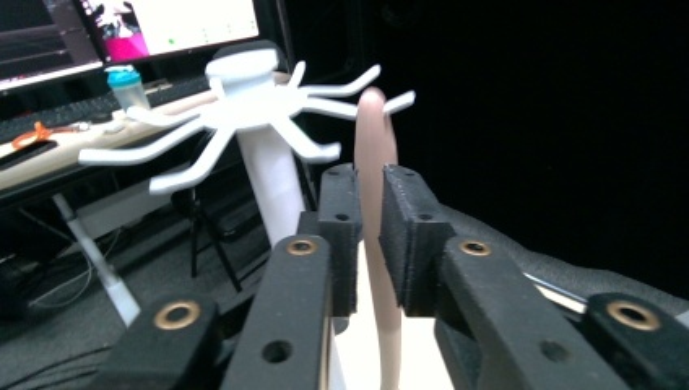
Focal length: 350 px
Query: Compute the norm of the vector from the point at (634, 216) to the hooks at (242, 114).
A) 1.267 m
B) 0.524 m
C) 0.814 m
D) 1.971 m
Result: A) 1.267 m
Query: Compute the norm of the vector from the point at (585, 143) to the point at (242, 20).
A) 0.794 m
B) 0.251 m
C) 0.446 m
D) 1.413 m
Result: D) 1.413 m
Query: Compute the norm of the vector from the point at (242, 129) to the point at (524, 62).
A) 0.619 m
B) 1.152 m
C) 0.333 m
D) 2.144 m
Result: B) 1.152 m
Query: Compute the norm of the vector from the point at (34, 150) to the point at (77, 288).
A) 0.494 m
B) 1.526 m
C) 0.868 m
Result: C) 0.868 m
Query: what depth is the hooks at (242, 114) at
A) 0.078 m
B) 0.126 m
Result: B) 0.126 m
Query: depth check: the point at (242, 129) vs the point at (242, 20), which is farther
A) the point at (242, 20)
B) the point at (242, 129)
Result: A) the point at (242, 20)
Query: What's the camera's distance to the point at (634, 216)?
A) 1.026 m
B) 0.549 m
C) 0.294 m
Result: A) 1.026 m
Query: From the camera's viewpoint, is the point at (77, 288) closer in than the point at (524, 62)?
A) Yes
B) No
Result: B) No
